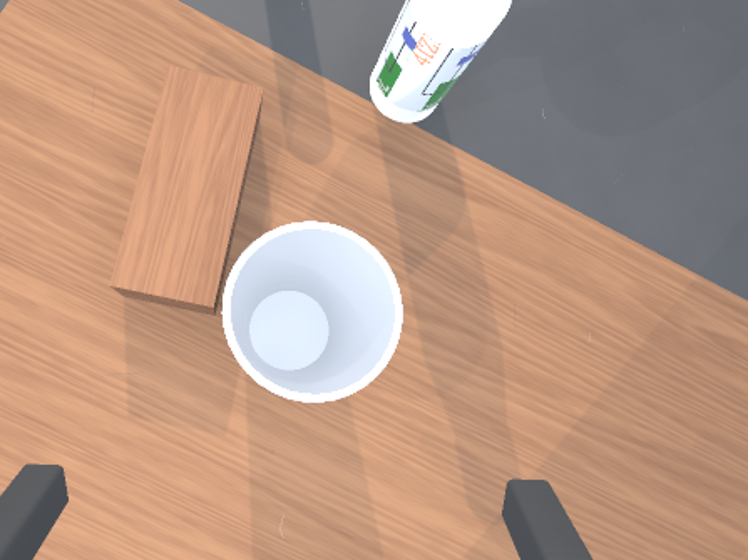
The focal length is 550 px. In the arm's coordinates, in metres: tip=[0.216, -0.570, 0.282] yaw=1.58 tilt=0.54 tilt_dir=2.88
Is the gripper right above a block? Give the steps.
Block: pixel (188, 191)
Where the gripper would land: (248, 420)
Error right in the image ~ -0.035 m
Error up in the image ~ 0.112 m
Image right, in the arm's axes = (cos(yaw), sin(yaw)) = (cos(1.58), sin(1.58)) = (-0.009, 1.000)
Image up, in the arm's axes = (-sin(yaw), cos(yaw)) = (-1.000, -0.009)
Move = error right * image right + error up * image up = -0.035 * (-0.009, 1.000) + 0.112 * (-1.000, -0.009) = (-0.112, -0.036) m
Target = tip + move = (0.216, -0.570) + (-0.112, -0.036) = (0.104, -0.606) m
Length of the move = sqrt((-0.112)**2 + (-0.036)**2) = 0.118 m
Lined up (within 0.02 m)? 0.118 >= 0.02, so no
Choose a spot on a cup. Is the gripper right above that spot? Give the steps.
Cup: pixel (312, 311)
Where the gripper would land: (248, 420)
Error right in the image ~ 0.033 m
Error up in the image ~ 0.059 m
Image right, in the arm's axes = (cos(yaw), sin(yaw)) = (cos(1.58), sin(1.58)) = (-0.009, 1.000)
Image up, in the arm's axes = (-sin(yaw), cos(yaw)) = (-1.000, -0.009)
Move = error right * image right + error up * image up = 0.033 * (-0.009, 1.000) + 0.059 * (-1.000, -0.009) = (-0.059, 0.032) m
Target = tip + move = (0.216, -0.570) + (-0.059, 0.032) = (0.157, -0.538) m
Length of the move = sqrt((-0.059)**2 + 0.032**2) = 0.067 m
Lined up (within 0.02 m)? 0.067 >= 0.02, so no
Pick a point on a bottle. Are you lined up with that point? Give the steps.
Bottle: pixel (455, 2)
Where the gripper would land: (248, 420)
Error right in the image ~ 0.079 m
Error up in the image ~ 0.182 m
Image right, in the arm's axes = (cos(yaw), sin(yaw)) = (cos(1.58), sin(1.58)) = (-0.009, 1.000)
Image up, in the arm's axes = (-sin(yaw), cos(yaw)) = (-1.000, -0.009)
Move = error right * image right + error up * image up = 0.079 * (-0.009, 1.000) + 0.182 * (-1.000, -0.009) = (-0.183, 0.077) m
Target = tip + move = (0.216, -0.570) + (-0.183, 0.077) = (0.033, -0.493) m
Length of the move = sqrt((-0.183)**2 + 0.077**2) = 0.199 m
Lined up (within 0.02 m)? 0.199 >= 0.02, so no
